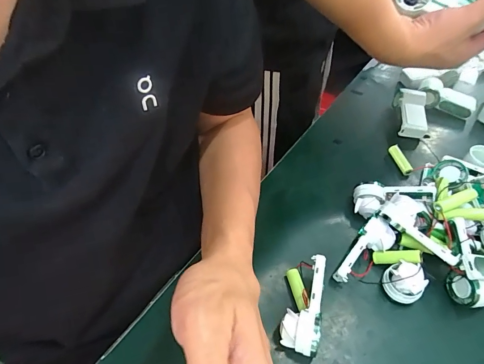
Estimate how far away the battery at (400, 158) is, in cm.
49.7
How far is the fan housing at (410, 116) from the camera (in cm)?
55.2
